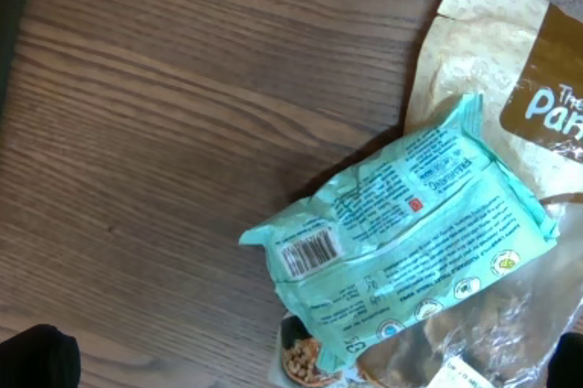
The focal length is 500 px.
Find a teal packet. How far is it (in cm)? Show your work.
Location: (422, 224)
Edge pixels: (288, 308), (509, 171)
Span in pixels = sqrt((509 - 288)^2 + (308 - 171)^2) = 260 px
Actual span: about 11.4 cm
Distance = focal length * actual span / span in pixels = 500 * 11.4 / 260 = 21.9 cm
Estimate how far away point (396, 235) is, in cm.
21.8
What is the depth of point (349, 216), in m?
0.227
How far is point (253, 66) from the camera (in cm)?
25.6
